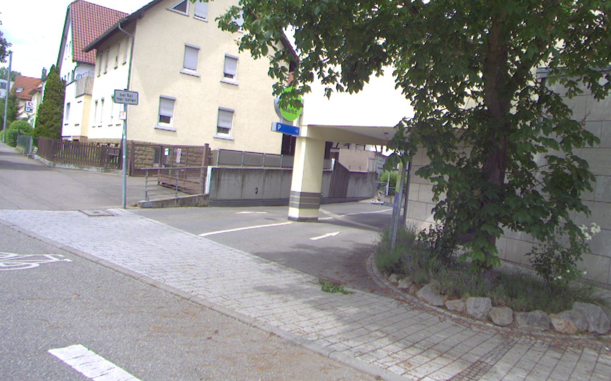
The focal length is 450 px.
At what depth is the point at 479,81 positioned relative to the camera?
4.39 m

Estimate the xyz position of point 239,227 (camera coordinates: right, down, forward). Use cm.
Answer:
(-159, 86, 1134)

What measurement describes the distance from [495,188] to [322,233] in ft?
21.5

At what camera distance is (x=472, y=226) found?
5980mm

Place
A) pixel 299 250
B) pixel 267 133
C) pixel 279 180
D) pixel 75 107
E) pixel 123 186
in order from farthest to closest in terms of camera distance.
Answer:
pixel 75 107, pixel 267 133, pixel 279 180, pixel 123 186, pixel 299 250

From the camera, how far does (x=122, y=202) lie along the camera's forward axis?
13184mm

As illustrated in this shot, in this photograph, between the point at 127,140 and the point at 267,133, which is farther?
the point at 267,133

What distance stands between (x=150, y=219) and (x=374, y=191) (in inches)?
962

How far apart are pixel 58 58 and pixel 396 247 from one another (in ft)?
152

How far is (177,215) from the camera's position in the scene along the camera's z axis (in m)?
11.9

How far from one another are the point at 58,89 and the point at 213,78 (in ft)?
60.3

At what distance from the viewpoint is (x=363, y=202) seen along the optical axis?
29.9m

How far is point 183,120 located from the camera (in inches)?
1001

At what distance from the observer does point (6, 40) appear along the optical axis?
69.3 ft

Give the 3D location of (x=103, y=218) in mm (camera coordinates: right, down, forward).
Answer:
(-4441, 577, 10548)

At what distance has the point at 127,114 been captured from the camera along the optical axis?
23.9 meters

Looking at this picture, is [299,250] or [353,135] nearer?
[299,250]

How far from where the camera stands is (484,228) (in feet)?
19.1

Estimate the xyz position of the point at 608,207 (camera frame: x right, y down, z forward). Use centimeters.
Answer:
(584, 31, 828)

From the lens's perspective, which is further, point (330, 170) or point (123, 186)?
point (330, 170)

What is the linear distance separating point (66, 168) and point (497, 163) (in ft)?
74.3

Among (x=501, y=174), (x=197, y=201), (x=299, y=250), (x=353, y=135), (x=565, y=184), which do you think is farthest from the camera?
(x=353, y=135)

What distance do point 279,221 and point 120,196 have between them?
4.97m
